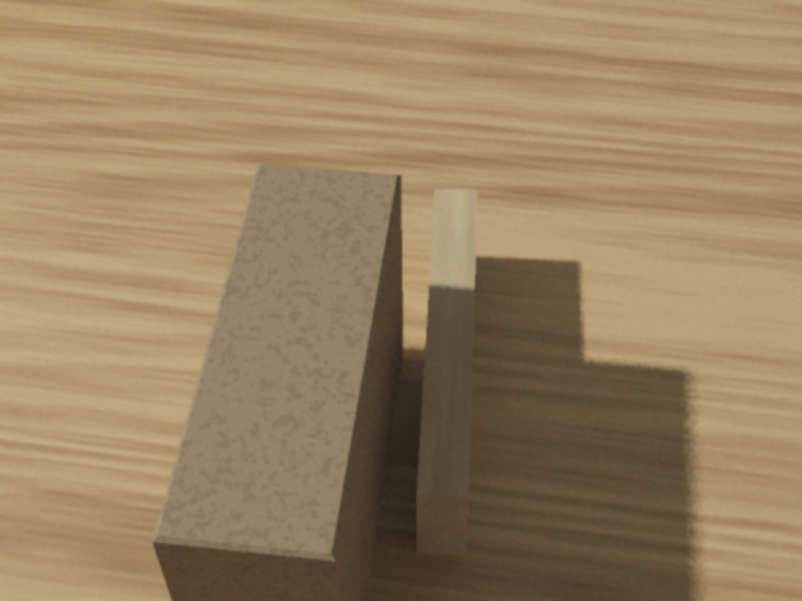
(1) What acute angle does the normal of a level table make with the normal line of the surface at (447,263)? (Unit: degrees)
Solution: around 0 deg
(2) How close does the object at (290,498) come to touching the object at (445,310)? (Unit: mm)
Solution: around 6 mm
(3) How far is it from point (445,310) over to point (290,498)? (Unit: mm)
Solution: around 83 mm
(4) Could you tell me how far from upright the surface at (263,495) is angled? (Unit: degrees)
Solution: around 90 deg
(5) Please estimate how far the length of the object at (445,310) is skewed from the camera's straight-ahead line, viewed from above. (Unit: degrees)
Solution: around 4 deg
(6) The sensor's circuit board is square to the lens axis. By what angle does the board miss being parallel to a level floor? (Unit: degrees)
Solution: around 40 deg
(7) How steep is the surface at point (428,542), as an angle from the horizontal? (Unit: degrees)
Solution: around 90 deg
